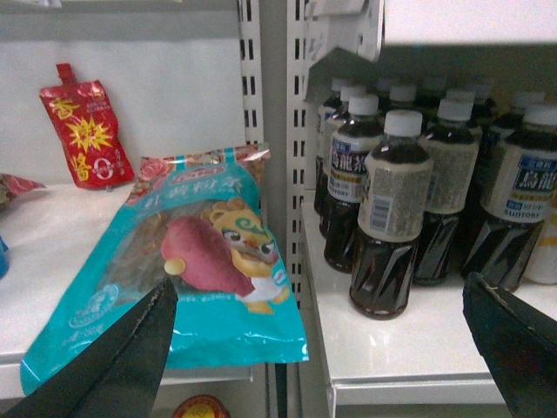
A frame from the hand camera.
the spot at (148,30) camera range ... 18.2 inches
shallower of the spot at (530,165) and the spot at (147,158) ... the spot at (530,165)
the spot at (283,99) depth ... 21.0 inches
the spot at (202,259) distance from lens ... 12.0 inches
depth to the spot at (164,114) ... 20.5 inches
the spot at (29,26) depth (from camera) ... 17.8 inches
